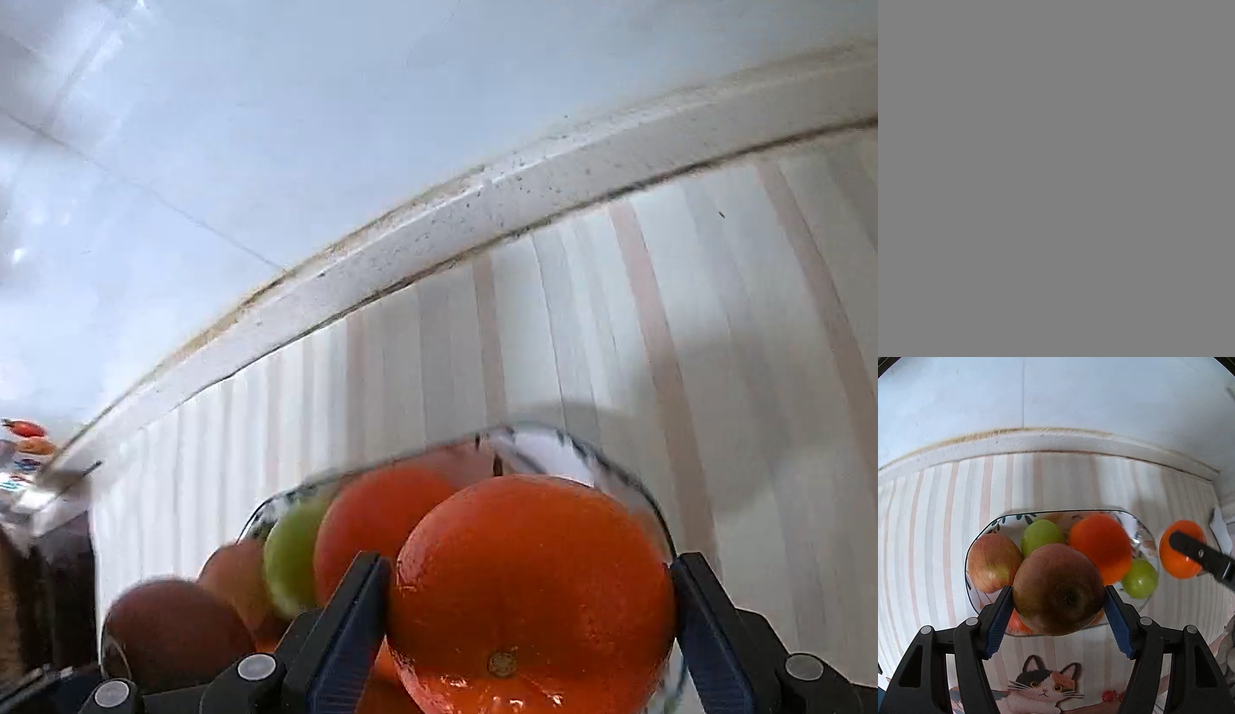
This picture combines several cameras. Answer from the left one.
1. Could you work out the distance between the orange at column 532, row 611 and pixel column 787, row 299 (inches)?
7in
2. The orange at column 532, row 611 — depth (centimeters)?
9cm
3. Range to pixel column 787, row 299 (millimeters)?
196mm
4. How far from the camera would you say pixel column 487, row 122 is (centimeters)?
24cm
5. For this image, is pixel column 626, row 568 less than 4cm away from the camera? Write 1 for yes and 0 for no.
0
